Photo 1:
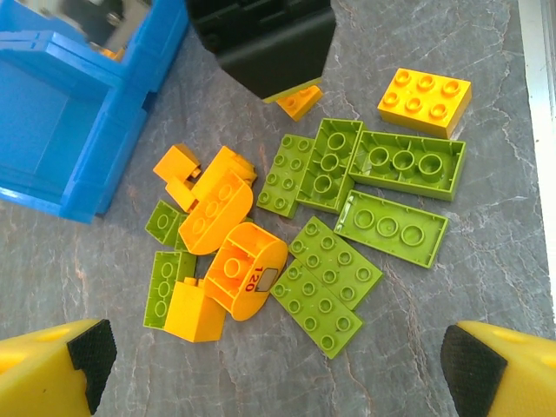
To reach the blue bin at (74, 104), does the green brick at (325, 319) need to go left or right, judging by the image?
left
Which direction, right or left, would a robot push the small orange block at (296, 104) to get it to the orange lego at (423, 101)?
right
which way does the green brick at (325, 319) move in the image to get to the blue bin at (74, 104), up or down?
up
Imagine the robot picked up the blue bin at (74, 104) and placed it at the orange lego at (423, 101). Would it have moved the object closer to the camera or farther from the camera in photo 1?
closer
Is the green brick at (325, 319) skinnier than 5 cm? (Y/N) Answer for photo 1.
Y
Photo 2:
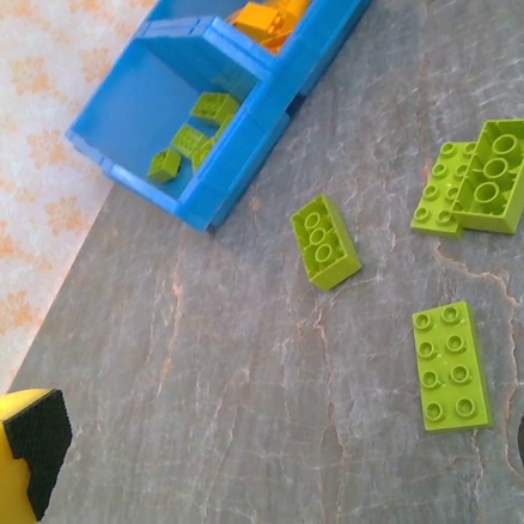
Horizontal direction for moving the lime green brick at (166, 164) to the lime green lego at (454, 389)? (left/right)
right
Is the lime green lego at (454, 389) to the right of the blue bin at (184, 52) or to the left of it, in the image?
right
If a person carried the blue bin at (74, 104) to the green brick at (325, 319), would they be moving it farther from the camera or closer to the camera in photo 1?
closer
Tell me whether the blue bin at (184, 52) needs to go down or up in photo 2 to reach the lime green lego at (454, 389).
down
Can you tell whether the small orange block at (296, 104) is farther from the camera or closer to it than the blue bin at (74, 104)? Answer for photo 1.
closer
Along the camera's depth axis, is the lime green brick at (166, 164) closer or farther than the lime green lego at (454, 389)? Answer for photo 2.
farther
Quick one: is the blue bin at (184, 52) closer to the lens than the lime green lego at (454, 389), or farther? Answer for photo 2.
farther
